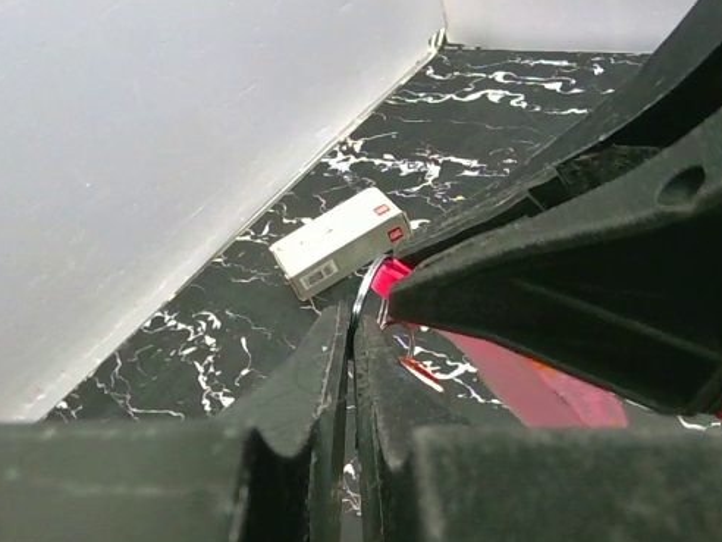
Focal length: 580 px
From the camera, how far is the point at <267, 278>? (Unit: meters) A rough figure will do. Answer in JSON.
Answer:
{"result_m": 0.54}
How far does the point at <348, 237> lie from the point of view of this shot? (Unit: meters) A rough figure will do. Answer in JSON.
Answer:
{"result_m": 0.49}
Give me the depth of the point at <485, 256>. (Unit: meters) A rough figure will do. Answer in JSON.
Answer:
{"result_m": 0.13}
